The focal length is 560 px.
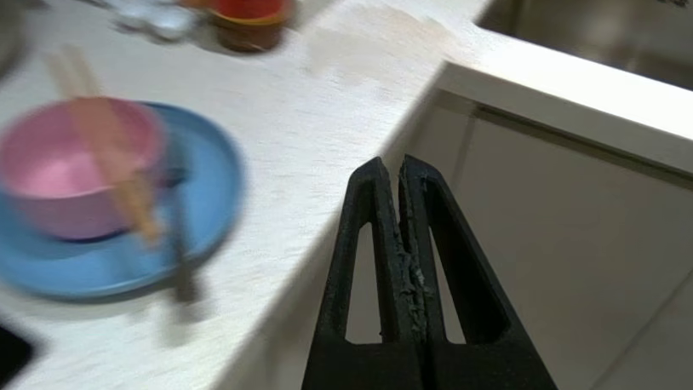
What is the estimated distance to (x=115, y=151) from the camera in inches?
16.03

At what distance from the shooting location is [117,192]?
1.269 feet

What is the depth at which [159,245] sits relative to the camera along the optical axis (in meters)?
0.396

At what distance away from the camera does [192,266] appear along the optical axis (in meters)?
0.400

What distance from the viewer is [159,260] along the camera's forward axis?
39.8 cm

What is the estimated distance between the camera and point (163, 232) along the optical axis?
1.347 ft
